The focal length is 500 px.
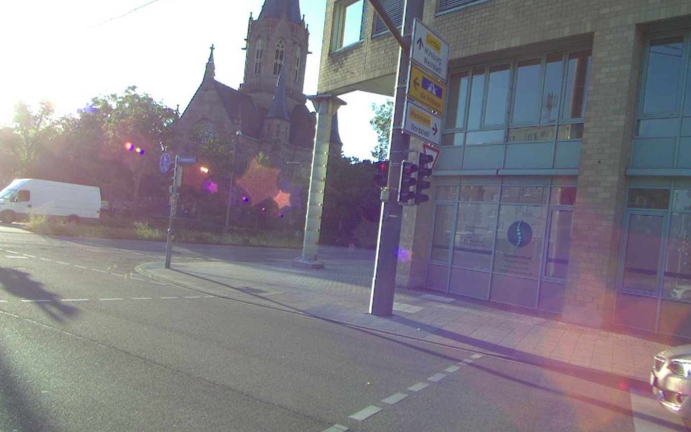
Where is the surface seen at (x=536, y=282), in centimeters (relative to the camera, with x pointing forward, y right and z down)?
(1363, 509, 172)

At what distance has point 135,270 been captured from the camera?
14618 mm

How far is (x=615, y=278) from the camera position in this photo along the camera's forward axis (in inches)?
479

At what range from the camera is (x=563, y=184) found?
1339cm

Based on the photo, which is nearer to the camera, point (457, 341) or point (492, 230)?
point (457, 341)

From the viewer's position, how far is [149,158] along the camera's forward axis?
4664 cm

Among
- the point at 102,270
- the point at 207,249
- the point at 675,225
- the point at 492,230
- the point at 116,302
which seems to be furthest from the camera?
the point at 207,249

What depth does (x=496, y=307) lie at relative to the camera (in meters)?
13.7

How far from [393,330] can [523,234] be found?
20.1 feet

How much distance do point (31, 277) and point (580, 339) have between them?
11.2 metres

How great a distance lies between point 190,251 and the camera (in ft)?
81.1

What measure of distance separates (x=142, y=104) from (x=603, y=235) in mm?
40088

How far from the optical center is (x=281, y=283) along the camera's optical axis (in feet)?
47.2

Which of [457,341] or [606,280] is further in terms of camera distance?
[606,280]

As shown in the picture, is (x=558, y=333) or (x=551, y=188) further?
(x=551, y=188)

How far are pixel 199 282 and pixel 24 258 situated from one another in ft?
16.0

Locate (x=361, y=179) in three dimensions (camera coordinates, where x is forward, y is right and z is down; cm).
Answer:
(7410, 236, -520)

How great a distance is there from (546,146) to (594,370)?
7.45 metres

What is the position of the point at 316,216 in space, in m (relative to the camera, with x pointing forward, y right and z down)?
(20.17, -1.18, 0.02)

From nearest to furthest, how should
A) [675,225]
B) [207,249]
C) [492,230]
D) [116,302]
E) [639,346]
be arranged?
[116,302]
[639,346]
[675,225]
[492,230]
[207,249]

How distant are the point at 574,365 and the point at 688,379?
8.68 feet

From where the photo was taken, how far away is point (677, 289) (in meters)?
11.6

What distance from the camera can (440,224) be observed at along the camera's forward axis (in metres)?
16.2
